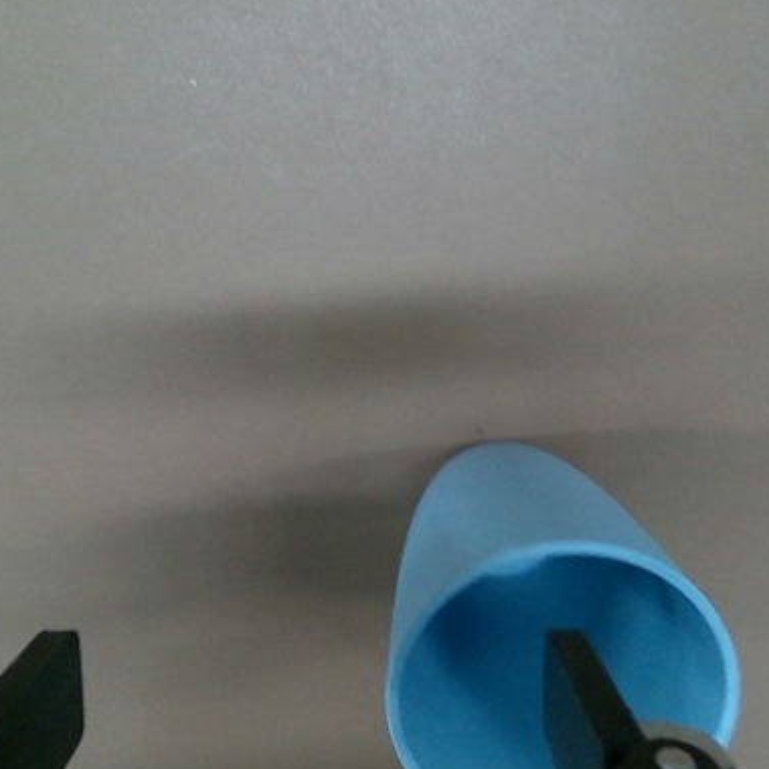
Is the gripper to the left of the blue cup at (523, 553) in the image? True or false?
True

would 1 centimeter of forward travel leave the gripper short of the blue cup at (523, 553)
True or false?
True

